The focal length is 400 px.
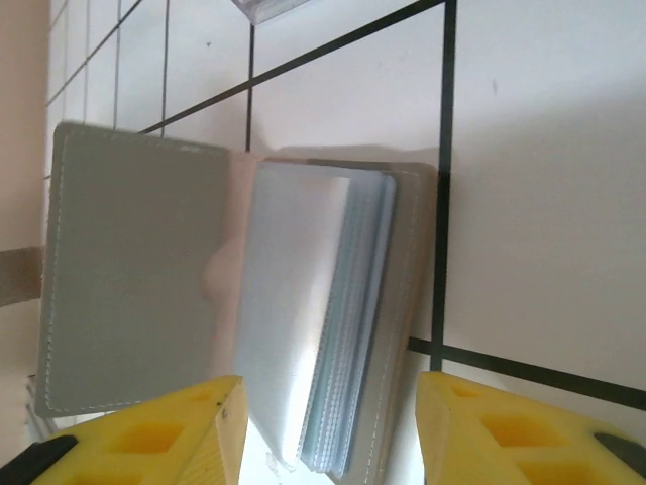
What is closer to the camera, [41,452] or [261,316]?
[41,452]

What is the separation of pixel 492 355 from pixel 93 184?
13.9 centimetres

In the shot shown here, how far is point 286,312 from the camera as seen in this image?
14.0 cm

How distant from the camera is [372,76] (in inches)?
5.11

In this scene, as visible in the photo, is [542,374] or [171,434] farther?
[542,374]

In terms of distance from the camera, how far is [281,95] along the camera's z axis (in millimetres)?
165

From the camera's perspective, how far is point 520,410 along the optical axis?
70 millimetres

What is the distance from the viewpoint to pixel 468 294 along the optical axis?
105mm

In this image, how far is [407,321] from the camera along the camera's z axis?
11.8cm

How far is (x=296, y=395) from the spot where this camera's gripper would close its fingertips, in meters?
0.039

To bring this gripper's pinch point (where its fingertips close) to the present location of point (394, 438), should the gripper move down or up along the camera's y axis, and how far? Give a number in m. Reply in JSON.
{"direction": "down", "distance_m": 0.024}

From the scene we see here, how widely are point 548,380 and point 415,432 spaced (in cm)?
4.2

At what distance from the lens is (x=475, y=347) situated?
4.07 inches

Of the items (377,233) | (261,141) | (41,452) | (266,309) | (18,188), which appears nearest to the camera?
(41,452)

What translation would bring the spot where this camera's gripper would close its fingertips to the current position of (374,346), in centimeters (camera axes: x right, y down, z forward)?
(1.4, -0.4, 2.7)

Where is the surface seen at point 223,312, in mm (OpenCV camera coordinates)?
(-45, 30, 180)

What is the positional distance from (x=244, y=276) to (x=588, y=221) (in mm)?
124

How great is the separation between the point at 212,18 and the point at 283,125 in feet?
0.309

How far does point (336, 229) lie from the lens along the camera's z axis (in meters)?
0.120

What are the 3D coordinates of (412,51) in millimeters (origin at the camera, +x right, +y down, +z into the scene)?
(27, -59, 119)

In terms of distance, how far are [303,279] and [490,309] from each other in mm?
58

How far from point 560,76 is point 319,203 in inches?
2.85

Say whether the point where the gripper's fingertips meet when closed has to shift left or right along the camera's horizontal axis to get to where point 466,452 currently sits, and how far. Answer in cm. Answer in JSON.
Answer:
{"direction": "right", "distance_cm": 2.0}

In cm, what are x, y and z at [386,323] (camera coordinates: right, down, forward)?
(1.9, 2.3, 11.9)

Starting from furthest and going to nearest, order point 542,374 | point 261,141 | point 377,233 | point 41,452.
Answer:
point 261,141 → point 377,233 → point 542,374 → point 41,452

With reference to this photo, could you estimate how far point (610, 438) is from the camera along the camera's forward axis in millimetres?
61
